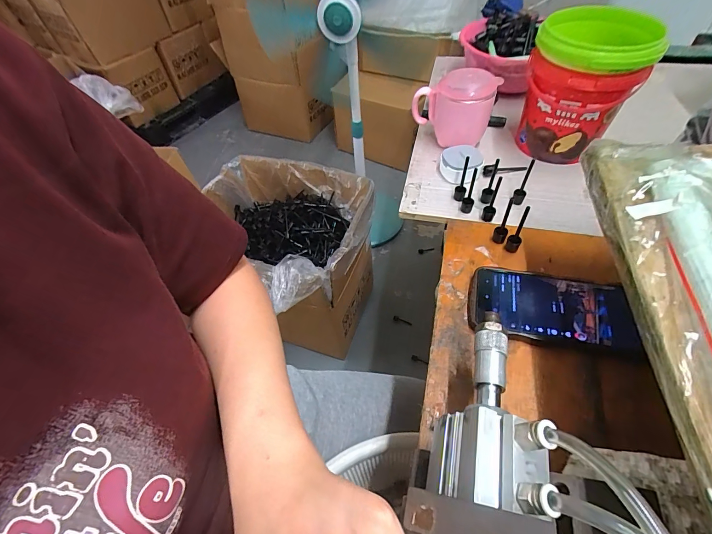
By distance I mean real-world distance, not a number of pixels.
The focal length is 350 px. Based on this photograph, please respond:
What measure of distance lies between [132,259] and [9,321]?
54 millimetres

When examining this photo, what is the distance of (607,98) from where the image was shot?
41.4 centimetres

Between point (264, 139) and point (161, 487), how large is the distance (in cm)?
199.6

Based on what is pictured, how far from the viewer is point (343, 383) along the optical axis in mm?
507

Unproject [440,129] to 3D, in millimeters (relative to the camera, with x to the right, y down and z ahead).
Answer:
(122, -200, 508)

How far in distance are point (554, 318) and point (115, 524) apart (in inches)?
13.95

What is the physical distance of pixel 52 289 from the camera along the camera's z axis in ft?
0.49

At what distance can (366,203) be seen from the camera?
0.88 m

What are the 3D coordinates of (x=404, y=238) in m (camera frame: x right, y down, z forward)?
(0.194, -0.114, 1.390)

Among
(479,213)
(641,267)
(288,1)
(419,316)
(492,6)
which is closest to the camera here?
(641,267)

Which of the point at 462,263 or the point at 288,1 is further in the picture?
the point at 288,1

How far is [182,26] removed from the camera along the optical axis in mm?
1989

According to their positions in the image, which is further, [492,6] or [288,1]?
[288,1]

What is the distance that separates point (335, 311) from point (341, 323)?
6.6 cm

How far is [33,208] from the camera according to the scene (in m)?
0.15

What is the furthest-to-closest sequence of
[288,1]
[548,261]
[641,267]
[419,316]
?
[288,1], [419,316], [548,261], [641,267]

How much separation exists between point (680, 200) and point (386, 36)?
2.795ft

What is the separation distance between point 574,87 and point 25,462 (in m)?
0.56

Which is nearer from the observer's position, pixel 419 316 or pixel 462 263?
pixel 462 263

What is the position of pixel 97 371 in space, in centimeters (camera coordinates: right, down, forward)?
(-12.0, 4.9, 16.3)

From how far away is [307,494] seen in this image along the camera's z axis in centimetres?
17.9

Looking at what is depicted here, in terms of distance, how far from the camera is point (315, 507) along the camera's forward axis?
6.77 inches

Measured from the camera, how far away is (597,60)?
1.262 feet
